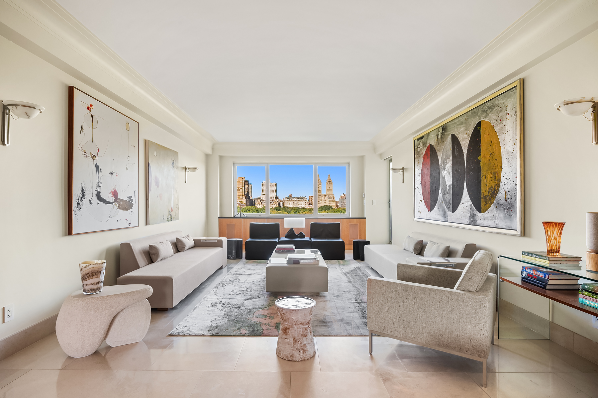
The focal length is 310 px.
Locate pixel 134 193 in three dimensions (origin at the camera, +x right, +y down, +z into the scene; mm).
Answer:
(-2354, -78, 4430)

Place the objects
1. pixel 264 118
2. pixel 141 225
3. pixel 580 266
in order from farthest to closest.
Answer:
1. pixel 264 118
2. pixel 141 225
3. pixel 580 266

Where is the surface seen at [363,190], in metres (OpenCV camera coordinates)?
(1.81, -0.24, 8.73)

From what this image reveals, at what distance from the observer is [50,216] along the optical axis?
2967mm

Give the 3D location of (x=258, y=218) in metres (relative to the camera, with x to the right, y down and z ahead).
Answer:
(-1.11, 0.53, 8.44)

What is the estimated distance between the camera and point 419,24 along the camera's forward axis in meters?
2.81

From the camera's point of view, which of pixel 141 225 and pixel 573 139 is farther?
pixel 141 225

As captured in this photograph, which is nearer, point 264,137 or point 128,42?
point 128,42

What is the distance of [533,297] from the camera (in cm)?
255

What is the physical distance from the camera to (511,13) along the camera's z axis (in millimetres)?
2633

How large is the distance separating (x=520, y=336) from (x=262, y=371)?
7.48 feet

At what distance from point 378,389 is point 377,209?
634 cm

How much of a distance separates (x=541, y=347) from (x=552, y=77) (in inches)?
93.3

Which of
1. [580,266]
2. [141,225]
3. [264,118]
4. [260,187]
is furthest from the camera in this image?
[260,187]

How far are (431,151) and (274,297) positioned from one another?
3.44m

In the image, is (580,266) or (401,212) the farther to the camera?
(401,212)

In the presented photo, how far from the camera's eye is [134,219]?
14.6ft

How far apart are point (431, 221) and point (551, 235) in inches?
107

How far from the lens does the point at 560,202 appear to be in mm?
2705

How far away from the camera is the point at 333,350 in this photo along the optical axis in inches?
101

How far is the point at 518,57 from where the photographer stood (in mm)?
3039

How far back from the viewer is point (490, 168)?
3.57 m

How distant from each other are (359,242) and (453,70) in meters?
3.99
